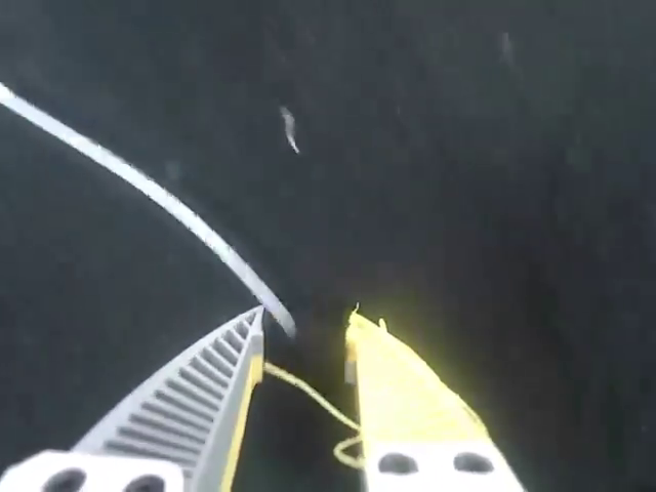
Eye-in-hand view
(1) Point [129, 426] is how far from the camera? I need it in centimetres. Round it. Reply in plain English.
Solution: Point [129, 426] lies at roughly 8 centimetres from the camera.
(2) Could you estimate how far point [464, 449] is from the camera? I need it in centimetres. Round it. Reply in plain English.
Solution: The distance from the camera to point [464, 449] is 8 centimetres.
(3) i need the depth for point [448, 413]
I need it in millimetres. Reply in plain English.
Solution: The camera sees point [448, 413] at a depth of 89 millimetres.
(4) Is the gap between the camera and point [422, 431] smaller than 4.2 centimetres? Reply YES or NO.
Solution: NO.
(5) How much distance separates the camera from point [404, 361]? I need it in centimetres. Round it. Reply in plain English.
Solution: The estimated depth of point [404, 361] from the camera is 10 centimetres.
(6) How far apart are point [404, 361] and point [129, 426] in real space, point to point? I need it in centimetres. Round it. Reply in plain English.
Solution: The segment joining point [404, 361] and point [129, 426] has a length of 6 centimetres.
